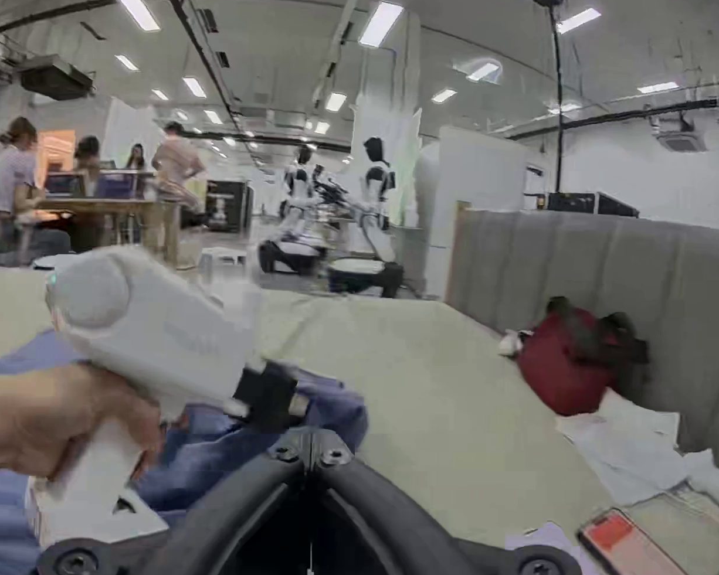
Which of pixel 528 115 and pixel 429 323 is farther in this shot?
pixel 528 115

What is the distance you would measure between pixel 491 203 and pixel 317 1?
5.171 meters

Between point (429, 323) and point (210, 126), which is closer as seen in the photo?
point (429, 323)

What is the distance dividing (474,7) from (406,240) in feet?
15.683

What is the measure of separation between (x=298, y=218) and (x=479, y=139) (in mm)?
2209

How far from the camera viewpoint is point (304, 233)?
13.423 ft

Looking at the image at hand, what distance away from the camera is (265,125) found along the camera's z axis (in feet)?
24.849

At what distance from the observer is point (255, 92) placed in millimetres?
7225

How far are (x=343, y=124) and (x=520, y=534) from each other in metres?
8.529

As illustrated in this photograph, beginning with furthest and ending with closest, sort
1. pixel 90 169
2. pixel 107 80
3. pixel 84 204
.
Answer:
pixel 107 80
pixel 90 169
pixel 84 204

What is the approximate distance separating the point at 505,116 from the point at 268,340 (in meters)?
8.561

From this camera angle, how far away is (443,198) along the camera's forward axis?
3.112 metres

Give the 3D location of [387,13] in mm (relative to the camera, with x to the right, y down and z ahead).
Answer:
(459, -3326, 3181)

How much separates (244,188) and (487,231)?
722.2 centimetres

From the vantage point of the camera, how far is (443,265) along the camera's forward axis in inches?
128.25

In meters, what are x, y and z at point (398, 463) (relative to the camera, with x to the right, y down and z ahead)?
(0.049, 0.200, 0.347)

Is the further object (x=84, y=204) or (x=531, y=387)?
(x=84, y=204)

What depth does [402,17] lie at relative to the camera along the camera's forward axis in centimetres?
515.3

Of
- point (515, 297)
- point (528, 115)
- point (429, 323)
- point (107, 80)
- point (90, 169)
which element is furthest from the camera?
point (528, 115)

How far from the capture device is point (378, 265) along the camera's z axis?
309.4 centimetres

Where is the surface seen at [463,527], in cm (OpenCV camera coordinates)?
(10.6, 22.8, 25.9)

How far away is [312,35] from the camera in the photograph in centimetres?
573.5

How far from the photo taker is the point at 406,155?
12.337ft
